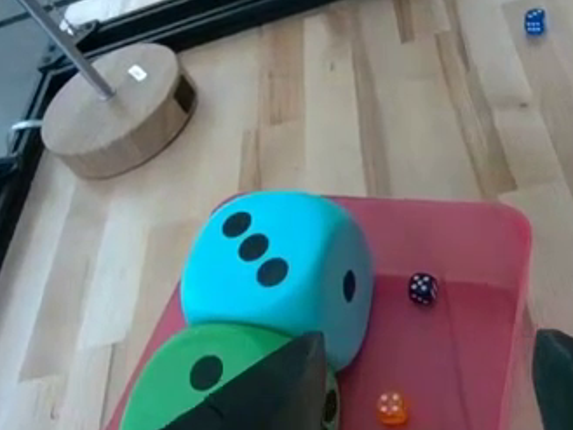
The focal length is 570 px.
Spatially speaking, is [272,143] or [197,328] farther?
[272,143]

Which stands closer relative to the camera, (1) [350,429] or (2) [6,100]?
(1) [350,429]

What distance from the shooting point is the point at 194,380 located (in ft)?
0.85

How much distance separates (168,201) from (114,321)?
0.11 m

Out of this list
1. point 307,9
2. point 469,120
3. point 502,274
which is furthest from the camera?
point 307,9

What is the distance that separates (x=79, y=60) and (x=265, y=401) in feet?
1.63

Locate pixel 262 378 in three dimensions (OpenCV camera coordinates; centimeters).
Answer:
(-0.3, 2.4, 8.3)

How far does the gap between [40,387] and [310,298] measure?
23.8cm

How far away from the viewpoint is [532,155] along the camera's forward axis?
1.174ft

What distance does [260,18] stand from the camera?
1.891 ft

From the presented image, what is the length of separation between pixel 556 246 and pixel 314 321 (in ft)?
0.50

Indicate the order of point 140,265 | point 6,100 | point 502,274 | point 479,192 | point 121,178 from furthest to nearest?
point 6,100 → point 121,178 → point 140,265 → point 479,192 → point 502,274

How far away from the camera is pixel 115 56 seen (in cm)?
58.2

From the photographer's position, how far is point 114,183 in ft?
1.70

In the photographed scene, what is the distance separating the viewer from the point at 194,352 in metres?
0.27

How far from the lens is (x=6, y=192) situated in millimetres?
546

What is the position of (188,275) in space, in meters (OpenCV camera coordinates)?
(-0.049, 0.032, 0.302)

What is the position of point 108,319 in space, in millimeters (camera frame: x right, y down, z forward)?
(-124, 75, 422)

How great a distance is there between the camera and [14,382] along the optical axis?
1.387ft

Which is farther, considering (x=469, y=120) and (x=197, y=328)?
(x=469, y=120)

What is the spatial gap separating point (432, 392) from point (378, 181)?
0.528 ft

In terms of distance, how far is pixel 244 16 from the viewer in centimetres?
58.0

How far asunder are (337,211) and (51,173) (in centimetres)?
35.5
